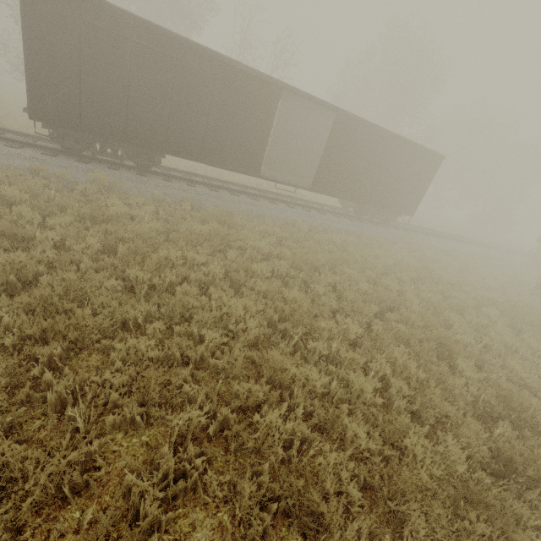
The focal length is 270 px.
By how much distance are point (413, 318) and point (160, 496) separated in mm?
6427

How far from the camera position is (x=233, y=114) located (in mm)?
10438

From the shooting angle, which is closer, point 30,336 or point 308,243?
point 30,336

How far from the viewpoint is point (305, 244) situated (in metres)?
10.6

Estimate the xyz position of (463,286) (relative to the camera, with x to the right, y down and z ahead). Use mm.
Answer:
(8379, 715, 11734)

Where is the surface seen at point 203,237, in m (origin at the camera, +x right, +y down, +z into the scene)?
(-2.08, -1.01, 8.38)

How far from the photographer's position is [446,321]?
8.27m

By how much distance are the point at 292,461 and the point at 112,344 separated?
10.0 feet

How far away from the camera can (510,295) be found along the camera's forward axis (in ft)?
41.6

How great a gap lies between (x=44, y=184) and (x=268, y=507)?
10166 millimetres

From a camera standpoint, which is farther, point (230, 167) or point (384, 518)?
point (230, 167)

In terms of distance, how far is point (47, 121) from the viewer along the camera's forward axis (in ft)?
28.3

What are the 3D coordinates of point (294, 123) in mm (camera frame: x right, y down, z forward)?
(1314, -8002, 14758)

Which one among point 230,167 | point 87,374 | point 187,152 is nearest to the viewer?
point 87,374

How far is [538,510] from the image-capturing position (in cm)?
355

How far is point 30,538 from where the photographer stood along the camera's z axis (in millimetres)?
2254

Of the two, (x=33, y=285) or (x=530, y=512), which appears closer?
(x=530, y=512)

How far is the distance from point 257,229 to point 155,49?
6.55m

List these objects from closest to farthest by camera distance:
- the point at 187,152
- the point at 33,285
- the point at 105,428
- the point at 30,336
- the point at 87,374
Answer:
the point at 105,428 → the point at 87,374 → the point at 30,336 → the point at 33,285 → the point at 187,152

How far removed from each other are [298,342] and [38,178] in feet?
29.3

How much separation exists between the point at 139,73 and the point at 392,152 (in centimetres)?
1179

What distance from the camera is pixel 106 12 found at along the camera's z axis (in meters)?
7.91

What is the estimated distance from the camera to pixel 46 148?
32.1 feet
